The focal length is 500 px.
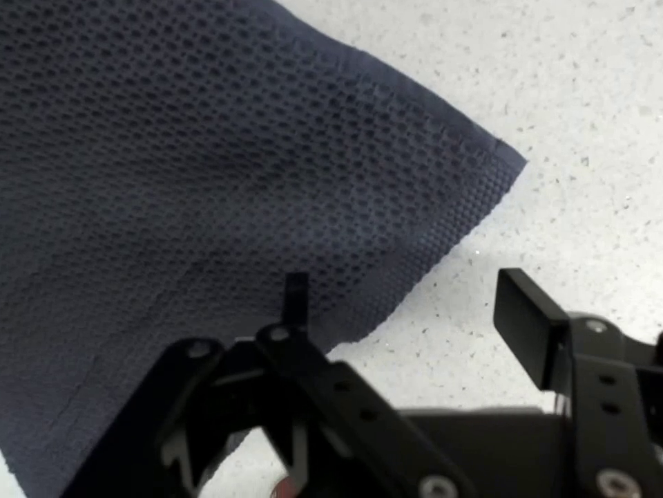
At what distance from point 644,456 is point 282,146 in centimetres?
14.4

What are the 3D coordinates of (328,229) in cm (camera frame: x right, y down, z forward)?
(-0.1, -0.7, 19.7)

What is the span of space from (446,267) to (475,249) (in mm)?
14

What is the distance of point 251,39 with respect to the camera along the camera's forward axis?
172mm

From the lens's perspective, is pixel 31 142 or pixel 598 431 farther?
pixel 31 142

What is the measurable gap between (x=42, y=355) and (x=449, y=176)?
0.196 metres

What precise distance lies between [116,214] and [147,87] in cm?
5.3

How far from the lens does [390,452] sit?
0.078 metres

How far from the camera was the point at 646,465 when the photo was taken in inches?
2.94

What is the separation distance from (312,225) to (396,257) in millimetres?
36

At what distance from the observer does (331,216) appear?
195 millimetres

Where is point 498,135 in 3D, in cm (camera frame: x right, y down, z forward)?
(6.3, -4.3, 19.2)

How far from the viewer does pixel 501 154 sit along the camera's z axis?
0.190m

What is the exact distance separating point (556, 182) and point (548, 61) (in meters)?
0.046

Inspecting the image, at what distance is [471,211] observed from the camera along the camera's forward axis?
196 millimetres

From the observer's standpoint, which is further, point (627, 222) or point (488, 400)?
point (488, 400)

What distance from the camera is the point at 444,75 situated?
184mm

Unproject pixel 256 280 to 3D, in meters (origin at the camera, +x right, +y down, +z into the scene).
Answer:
(-0.031, 0.013, 0.206)

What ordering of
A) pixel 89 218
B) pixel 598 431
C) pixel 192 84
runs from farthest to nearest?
pixel 89 218, pixel 192 84, pixel 598 431

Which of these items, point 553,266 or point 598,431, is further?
point 553,266

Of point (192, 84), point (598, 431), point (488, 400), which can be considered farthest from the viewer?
point (488, 400)

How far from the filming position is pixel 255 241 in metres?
0.200

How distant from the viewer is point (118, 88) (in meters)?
0.181
